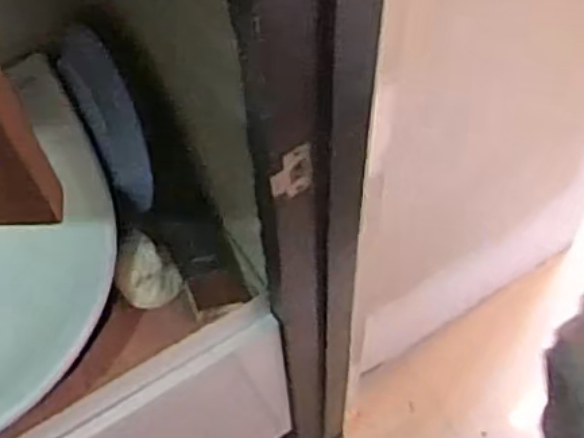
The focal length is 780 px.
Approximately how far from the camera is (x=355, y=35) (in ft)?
1.667

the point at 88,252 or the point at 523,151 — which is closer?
the point at 88,252

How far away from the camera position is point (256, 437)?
1.466 m

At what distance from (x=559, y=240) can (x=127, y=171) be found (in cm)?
81.4

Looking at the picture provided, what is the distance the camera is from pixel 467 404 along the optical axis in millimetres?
1375

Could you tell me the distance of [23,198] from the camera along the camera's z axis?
0.450 meters

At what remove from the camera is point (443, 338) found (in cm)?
137.3

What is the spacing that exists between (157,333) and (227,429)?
69.3cm

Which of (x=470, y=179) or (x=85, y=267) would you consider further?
(x=470, y=179)

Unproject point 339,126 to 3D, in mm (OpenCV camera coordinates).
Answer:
(35, -70, 581)

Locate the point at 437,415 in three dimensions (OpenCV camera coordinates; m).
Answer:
(0.251, 0.340, 1.377)

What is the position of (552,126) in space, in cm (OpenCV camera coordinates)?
(36.2, -13.1, 109.6)

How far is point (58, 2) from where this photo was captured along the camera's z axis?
0.871m

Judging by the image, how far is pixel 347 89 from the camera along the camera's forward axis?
1.792 ft

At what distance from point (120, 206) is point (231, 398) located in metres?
0.709

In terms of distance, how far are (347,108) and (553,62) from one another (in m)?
0.542

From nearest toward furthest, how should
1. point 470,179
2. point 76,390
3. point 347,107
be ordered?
point 347,107, point 76,390, point 470,179

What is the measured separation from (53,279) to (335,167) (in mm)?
389

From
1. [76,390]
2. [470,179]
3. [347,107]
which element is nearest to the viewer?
[347,107]

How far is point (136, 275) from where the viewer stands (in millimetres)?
834

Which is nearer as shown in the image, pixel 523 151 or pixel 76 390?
pixel 76 390

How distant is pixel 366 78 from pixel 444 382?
0.935 metres

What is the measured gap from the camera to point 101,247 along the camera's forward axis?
82.2 centimetres
